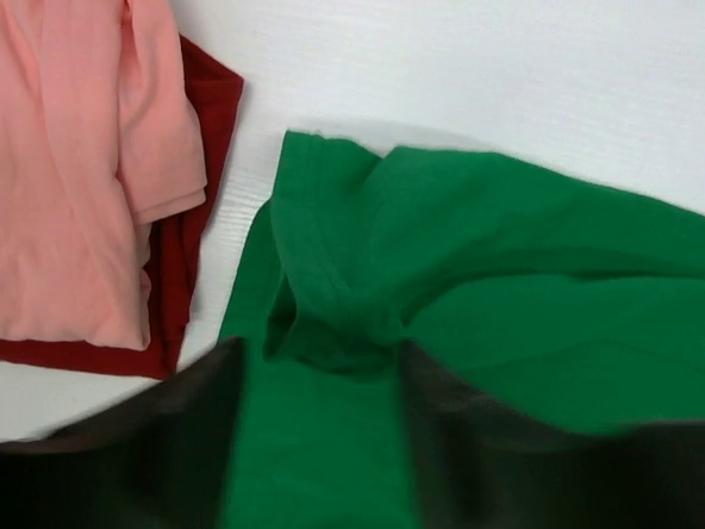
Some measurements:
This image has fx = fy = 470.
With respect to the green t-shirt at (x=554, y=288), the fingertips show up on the left side of the frame.
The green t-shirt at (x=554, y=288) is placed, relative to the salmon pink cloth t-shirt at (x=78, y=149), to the right in this shot.
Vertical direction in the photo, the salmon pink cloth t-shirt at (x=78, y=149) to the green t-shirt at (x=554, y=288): down.
